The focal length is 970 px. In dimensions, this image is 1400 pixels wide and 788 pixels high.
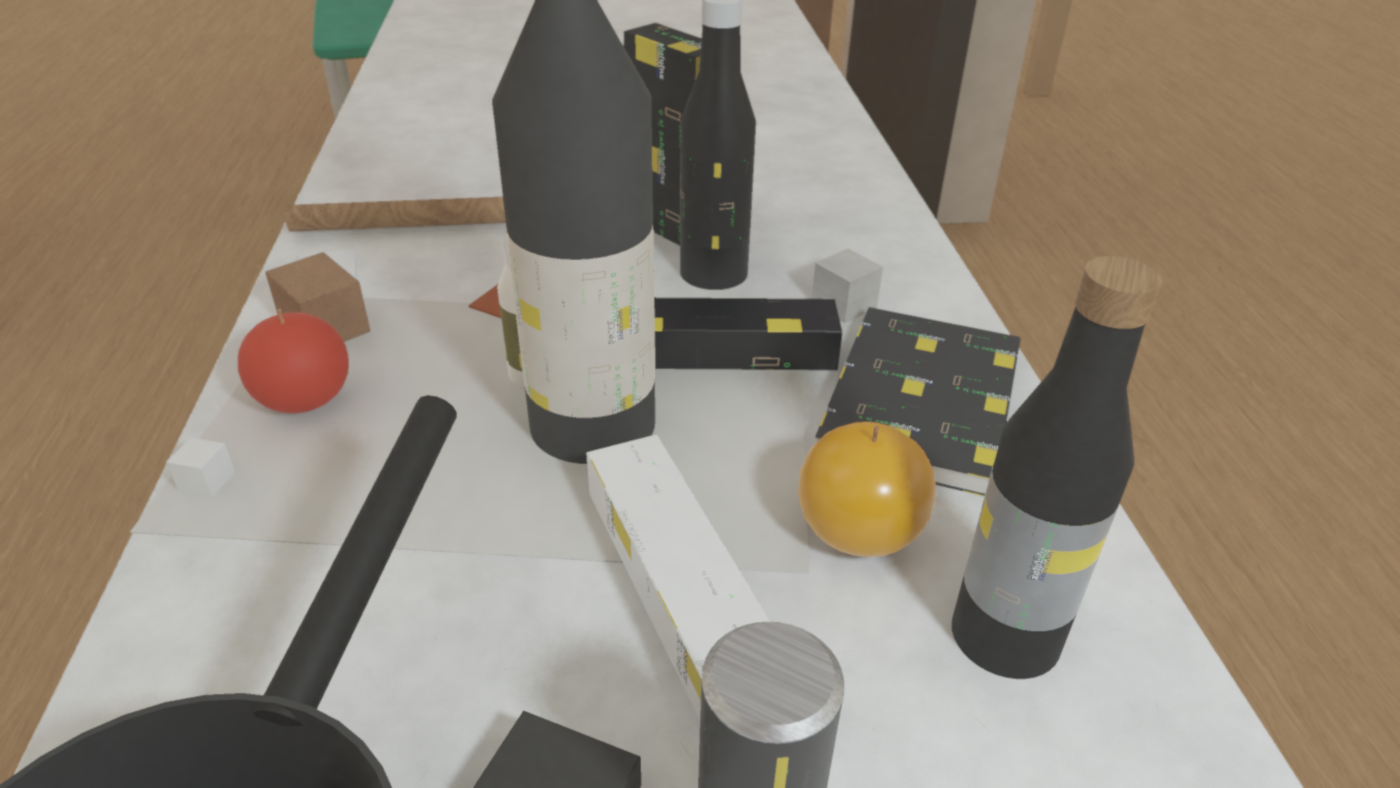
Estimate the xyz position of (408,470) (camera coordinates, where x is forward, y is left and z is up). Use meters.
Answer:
(0.468, 0.141, -0.037)

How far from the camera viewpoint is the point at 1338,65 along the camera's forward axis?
11.668ft

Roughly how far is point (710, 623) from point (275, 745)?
0.676 ft

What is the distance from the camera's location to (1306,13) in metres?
4.081

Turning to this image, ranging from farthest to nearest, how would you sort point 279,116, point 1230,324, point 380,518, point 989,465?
point 279,116 > point 1230,324 > point 989,465 > point 380,518

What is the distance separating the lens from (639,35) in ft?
2.651

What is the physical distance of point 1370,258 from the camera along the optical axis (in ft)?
7.872

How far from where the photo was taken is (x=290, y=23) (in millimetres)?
3729

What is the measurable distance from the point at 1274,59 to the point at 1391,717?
3046 millimetres

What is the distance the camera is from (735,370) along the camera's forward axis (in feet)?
2.404

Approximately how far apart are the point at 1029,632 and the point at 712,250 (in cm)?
42.3

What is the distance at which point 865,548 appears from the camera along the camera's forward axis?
1.812ft

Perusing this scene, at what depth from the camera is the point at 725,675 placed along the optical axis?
0.355 m

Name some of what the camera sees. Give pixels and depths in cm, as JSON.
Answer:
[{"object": "box", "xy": [670, 554], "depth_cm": 53.3}]

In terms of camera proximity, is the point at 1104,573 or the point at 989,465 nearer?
the point at 1104,573

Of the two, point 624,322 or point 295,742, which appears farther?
point 624,322

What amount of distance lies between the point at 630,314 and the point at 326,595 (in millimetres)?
247

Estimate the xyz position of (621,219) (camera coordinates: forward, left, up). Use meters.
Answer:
(0.547, 0.044, 0.098)
